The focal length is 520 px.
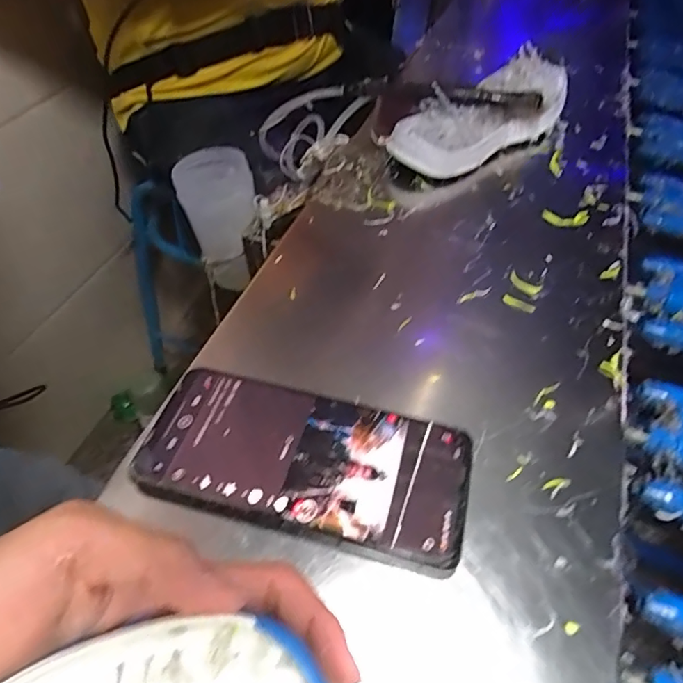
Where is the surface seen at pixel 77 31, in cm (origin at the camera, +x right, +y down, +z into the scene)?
(-38.6, -45.3, 75.7)

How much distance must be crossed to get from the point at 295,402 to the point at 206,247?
29.8cm

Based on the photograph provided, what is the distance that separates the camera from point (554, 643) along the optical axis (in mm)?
215

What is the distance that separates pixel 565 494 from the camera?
25.8cm

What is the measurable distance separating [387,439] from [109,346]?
975mm

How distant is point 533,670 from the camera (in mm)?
208

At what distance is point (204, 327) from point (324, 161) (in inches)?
36.42

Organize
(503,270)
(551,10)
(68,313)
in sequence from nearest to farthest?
(503,270)
(551,10)
(68,313)

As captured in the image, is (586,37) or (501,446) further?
(586,37)

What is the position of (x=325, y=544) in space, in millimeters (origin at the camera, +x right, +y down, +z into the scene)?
(-7, 93, 237)

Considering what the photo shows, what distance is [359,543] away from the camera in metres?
0.232

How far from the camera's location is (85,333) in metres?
1.088

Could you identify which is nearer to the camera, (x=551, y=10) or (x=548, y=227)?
(x=548, y=227)

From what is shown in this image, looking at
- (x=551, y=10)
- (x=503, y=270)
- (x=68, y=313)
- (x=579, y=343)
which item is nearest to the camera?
(x=579, y=343)

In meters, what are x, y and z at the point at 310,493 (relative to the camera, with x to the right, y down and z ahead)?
(-0.015, 0.071, 0.243)

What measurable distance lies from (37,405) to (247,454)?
0.967m

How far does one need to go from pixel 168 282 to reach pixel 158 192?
14.02 inches

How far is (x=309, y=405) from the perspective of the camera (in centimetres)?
27.6

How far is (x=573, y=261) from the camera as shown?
1.222 ft

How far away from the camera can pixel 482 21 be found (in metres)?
0.955

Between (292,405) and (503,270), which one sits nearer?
(292,405)

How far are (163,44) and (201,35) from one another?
51 mm

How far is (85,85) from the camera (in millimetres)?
794
